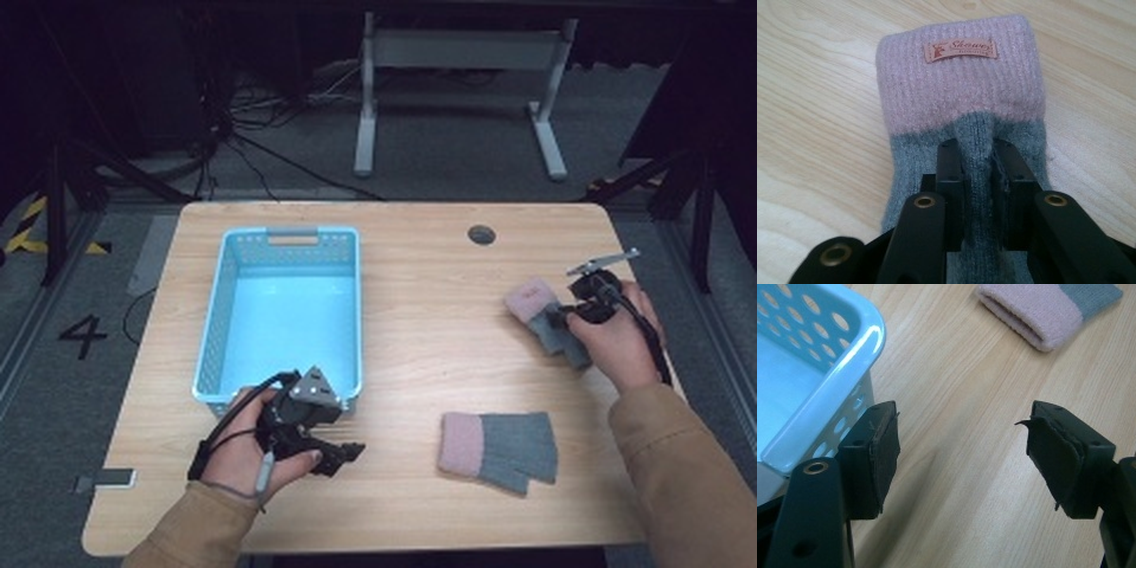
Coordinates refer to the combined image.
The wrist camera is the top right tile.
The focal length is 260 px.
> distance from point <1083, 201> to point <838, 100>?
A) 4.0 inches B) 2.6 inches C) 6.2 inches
C) 6.2 inches
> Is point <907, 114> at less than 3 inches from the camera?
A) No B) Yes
A) No
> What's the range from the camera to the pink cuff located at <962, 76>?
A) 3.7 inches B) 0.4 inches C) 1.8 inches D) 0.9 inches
A) 3.7 inches
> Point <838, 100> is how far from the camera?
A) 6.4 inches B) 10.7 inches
A) 6.4 inches
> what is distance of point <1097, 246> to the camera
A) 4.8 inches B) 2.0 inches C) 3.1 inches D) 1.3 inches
B) 2.0 inches
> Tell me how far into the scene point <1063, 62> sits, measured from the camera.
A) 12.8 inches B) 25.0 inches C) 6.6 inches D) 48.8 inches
C) 6.6 inches
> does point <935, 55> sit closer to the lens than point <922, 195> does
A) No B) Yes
A) No
